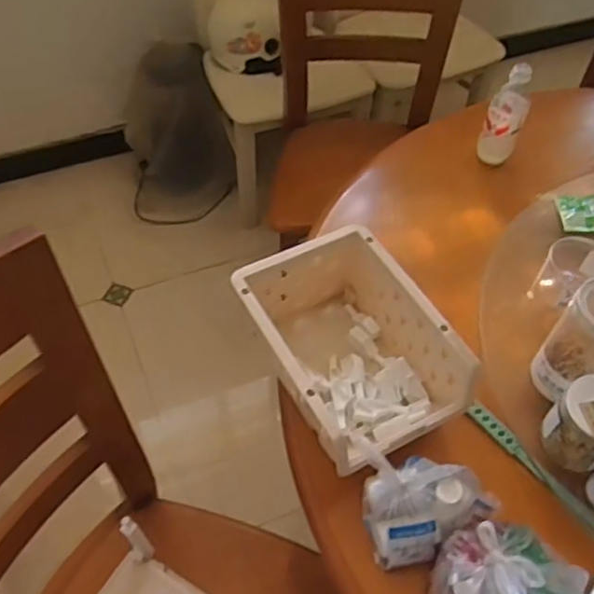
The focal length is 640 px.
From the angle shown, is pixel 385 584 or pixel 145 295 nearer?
pixel 385 584

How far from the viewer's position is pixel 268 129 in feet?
5.734

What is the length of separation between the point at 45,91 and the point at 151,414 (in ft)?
3.674

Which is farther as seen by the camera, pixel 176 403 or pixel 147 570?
pixel 176 403

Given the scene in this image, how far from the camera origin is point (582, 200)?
1.042 meters

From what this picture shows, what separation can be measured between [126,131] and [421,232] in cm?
132.7

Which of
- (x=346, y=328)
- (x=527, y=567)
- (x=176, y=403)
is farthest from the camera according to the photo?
(x=176, y=403)

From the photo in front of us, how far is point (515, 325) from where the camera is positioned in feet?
2.959

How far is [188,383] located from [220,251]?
1.460 feet

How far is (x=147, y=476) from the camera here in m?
1.034

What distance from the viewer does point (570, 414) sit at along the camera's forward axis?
2.309 ft

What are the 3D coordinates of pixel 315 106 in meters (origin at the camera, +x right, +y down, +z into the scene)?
(0.052, -0.536, 1.838)

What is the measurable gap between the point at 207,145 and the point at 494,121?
1.153 m

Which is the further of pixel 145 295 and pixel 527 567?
pixel 145 295

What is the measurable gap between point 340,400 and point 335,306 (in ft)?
0.560

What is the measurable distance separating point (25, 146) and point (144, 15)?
0.598 m

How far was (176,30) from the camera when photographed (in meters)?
1.933

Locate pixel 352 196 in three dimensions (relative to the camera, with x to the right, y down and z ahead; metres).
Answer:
(0.089, -0.160, 1.030)

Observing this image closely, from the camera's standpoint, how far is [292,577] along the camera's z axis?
1001mm

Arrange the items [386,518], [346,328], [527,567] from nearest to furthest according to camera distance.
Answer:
[527,567] → [386,518] → [346,328]

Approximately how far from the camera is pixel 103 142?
2.062 meters

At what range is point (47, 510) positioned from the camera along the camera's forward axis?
2.946 ft

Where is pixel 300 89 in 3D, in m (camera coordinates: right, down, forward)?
(0.009, -0.512, 1.613)
